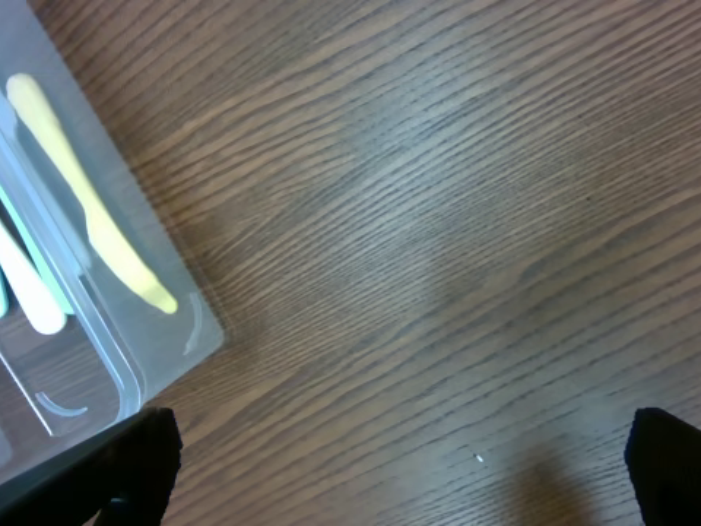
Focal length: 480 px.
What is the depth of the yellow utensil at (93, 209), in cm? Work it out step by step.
Physical span: about 17.1 cm
Opposite edges: (10, 79), (155, 306)
Span in pixels = sqrt((155 - 10)^2 + (306 - 79)^2) = 269 px
Distance = focal length * physical span / span in pixels = 480 * 17.1 / 269 = 30.5 cm
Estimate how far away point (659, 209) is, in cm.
24.3
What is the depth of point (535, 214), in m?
0.26
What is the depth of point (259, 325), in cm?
29.2
